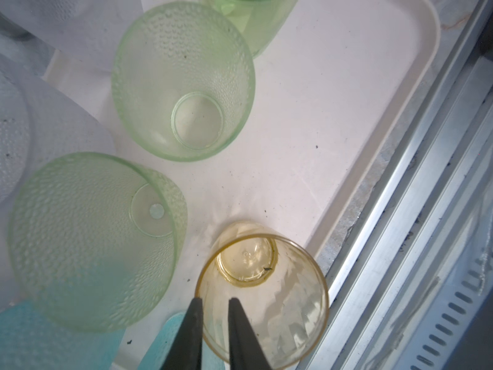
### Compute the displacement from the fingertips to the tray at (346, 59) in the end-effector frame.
11.3 centimetres to the right, 10.1 centimetres up and 14.2 centimetres forward.

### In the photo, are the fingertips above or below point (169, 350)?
Above.

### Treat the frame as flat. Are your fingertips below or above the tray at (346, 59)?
Below.

